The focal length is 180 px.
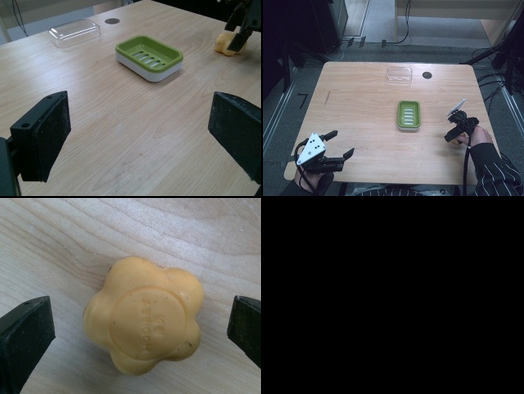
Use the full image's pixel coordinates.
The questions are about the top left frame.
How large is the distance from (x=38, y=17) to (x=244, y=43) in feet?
5.191

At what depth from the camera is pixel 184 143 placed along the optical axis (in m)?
0.258

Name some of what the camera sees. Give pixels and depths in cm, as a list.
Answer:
- green soap dish (149,56): 40.4 cm

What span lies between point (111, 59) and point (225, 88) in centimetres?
24.6

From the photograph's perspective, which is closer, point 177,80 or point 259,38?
point 177,80

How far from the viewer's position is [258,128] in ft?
0.228

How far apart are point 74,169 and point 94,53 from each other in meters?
0.291

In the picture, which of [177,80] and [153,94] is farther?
[177,80]

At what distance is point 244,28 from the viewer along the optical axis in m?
0.346

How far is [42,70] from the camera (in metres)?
0.388

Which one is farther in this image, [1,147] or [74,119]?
[74,119]

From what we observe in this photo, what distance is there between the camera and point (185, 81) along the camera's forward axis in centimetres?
35.4

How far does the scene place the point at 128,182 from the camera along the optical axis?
21.9cm

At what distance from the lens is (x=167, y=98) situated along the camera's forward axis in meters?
0.323

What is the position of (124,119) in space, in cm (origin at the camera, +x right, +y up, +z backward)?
(-1.0, -3.5, -28.9)

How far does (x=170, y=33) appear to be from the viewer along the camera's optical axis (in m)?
0.504

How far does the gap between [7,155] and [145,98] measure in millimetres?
278

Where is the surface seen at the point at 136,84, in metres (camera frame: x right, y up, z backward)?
(0.012, 0.026, -0.350)
